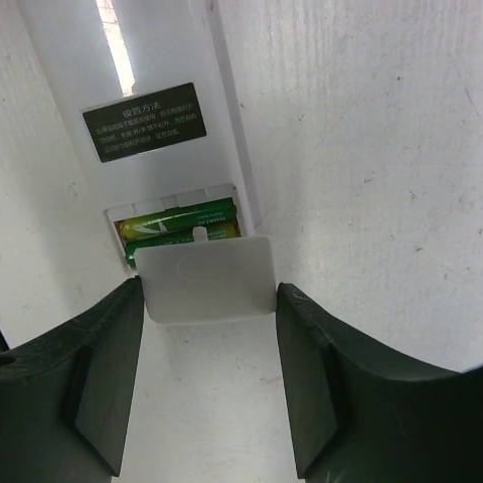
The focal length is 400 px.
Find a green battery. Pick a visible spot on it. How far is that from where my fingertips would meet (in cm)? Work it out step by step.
Where the fingertips would meet: at (209, 290), depth: about 14.9 cm
Green battery: at (171, 220), depth: about 14.4 cm
Ahead = object depth - fingertip depth = 14.4 - 14.9 = -0.5 cm
Right of the fingertips: about -1.4 cm
Down from the fingertips: about -2.6 cm
Distance = sqrt(ahead^2 + right^2 + down^2) = sqrt((-0.5)^2 + (-1.4)^2 + (-2.6)^2) = 3.0 cm
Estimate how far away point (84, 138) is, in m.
0.129
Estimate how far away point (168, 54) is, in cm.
11.7
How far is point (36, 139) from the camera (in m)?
0.147
